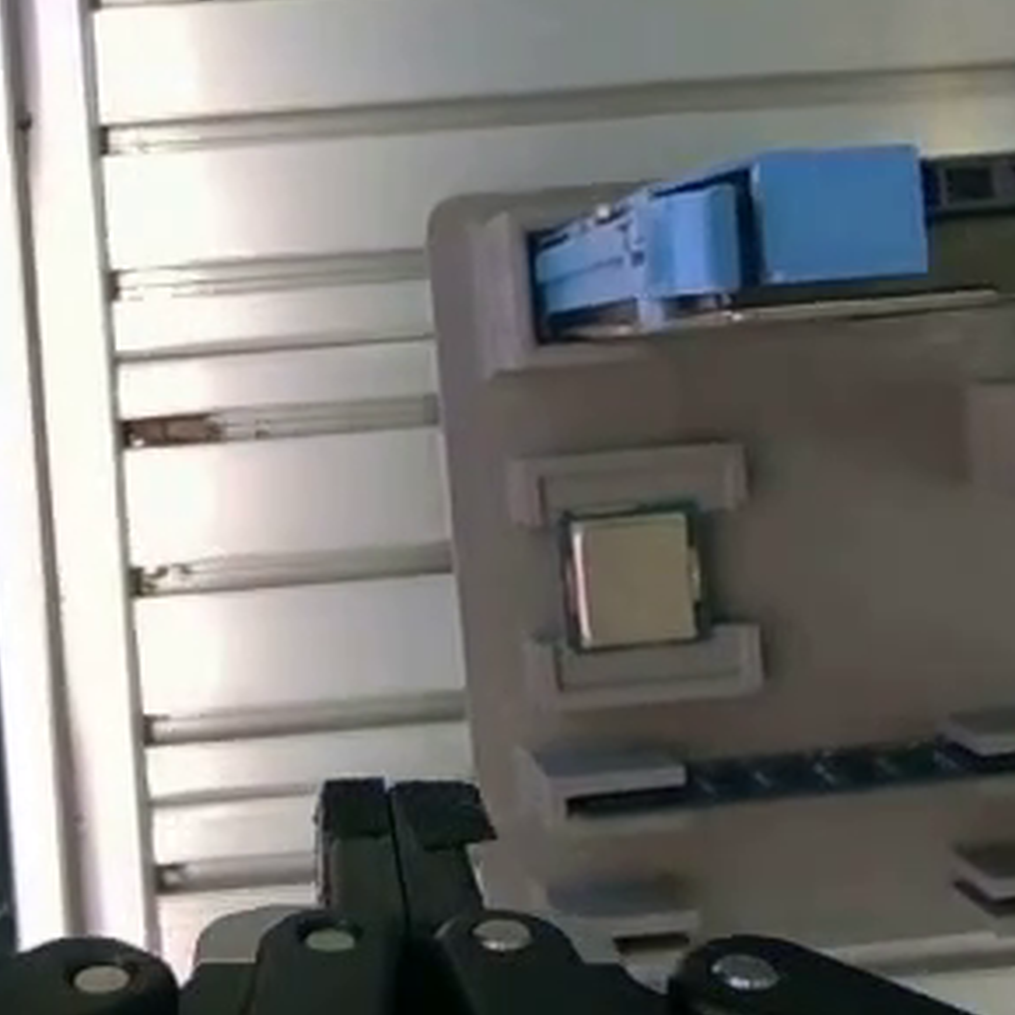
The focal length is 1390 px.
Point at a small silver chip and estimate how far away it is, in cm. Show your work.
Position in the image: (635, 565)
Edges: (628, 516), (640, 645)
Span in pixels = √((640 − 628)² + (645 − 516)²) = 130 px
Actual span ≈ 3.3 cm
Depth = focal length × actual span ÷ span in pixels = 1390 × 3.3 ÷ 130 = 35.3 cm
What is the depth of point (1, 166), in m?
0.377
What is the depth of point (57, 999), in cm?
10.1
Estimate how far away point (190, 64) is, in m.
0.380
